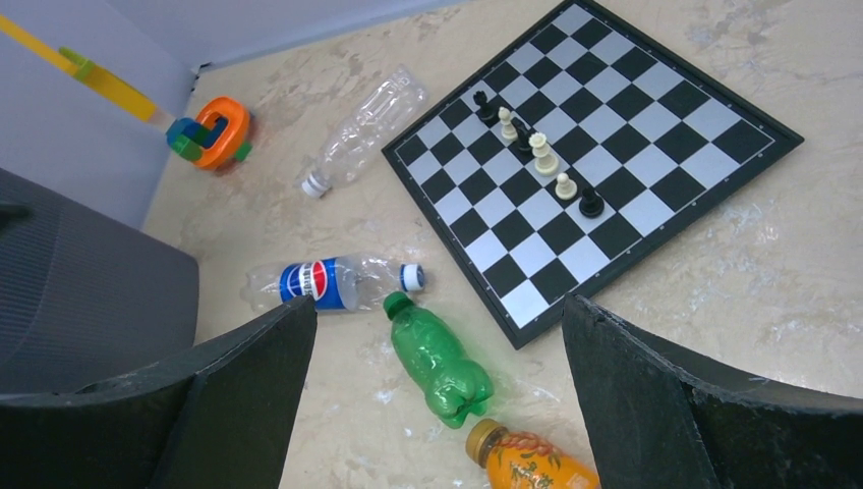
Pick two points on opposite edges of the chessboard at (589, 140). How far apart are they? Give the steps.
Physical size: about 31.3 cm
Edges: (447, 246), (692, 65)
Size in pixels = sqrt((692 - 447)^2 + (246 - 65)^2) = 305 px
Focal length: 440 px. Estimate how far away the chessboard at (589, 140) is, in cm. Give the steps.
Distance = focal length * physical size / size in pixels = 440 * 31.3 / 305 = 45.2 cm
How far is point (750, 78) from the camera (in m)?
0.437
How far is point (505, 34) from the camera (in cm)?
58.9
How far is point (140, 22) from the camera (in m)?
0.822
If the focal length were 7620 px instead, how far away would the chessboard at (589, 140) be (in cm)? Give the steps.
Distance = focal length * physical size / size in pixels = 7620 * 31.3 / 305 = 782.0 cm
